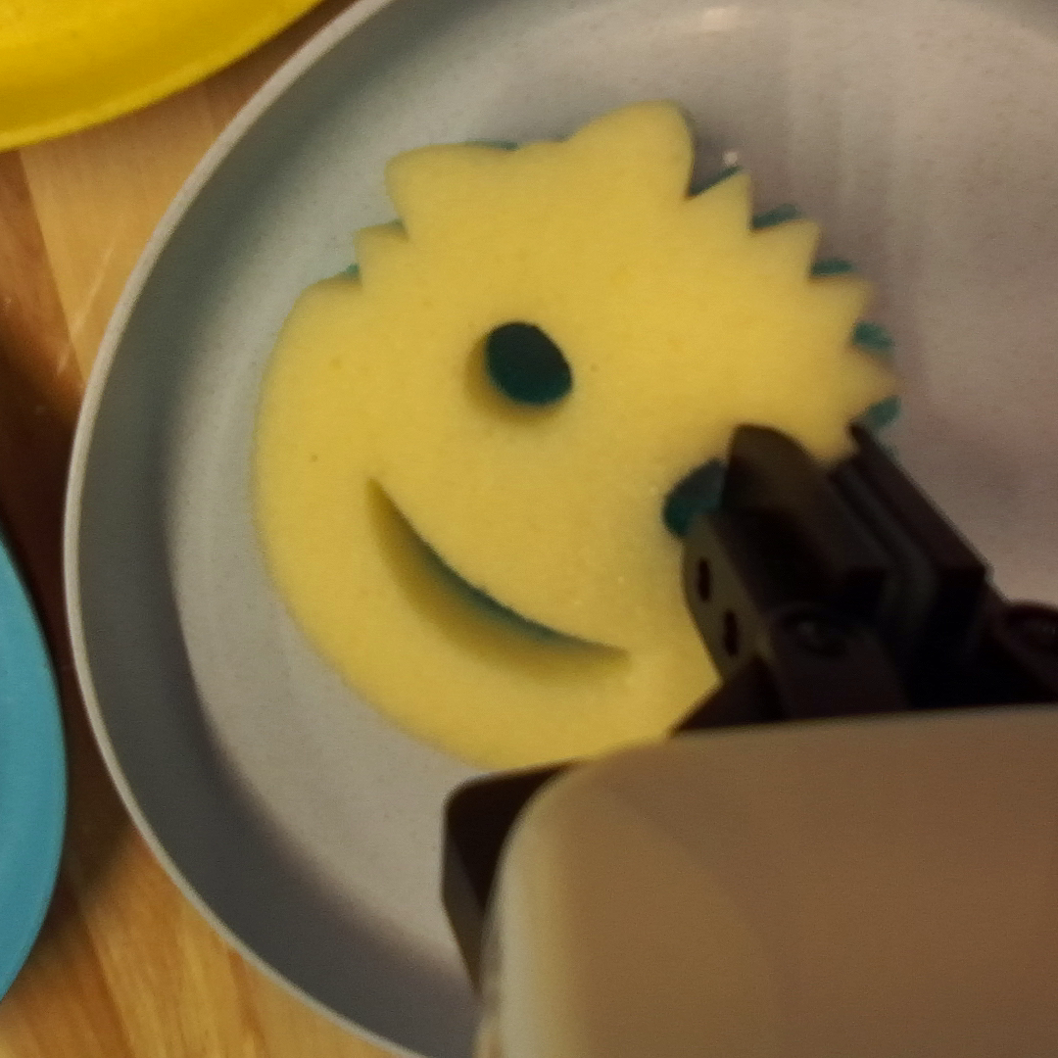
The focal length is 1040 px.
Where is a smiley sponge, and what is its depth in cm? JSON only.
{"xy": [513, 383], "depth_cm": 16.5}
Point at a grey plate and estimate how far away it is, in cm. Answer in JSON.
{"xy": [1048, 156], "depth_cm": 18.1}
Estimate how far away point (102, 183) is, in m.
0.186
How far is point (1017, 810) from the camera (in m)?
0.071
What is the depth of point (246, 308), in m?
0.190
